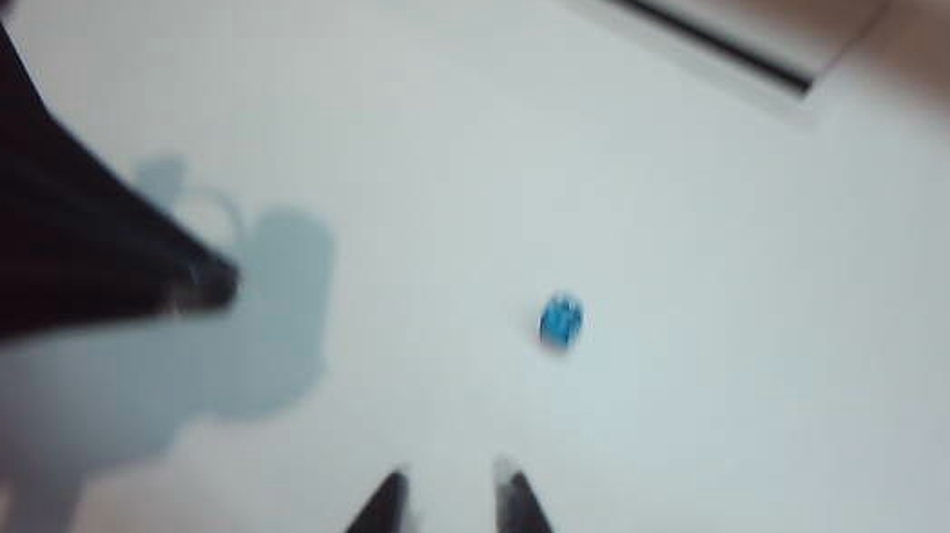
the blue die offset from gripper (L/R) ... 1.6 cm right.
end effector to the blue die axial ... 14.5 cm.
